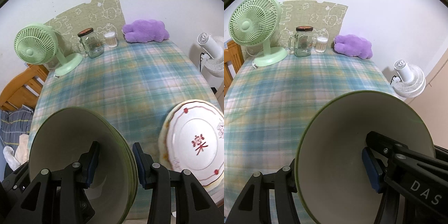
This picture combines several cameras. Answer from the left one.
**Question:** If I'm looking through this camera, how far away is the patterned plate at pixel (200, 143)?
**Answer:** The camera is 6.3in from the patterned plate at pixel (200, 143).

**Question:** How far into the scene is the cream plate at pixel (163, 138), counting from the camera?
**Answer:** Roughly 7.0in.

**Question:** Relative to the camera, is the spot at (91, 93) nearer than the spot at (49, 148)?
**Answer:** No.

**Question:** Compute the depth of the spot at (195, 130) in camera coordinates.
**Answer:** 6.8in from the camera.

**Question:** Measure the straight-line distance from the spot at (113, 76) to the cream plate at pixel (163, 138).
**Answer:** Roughly 10.2in in a straight line.

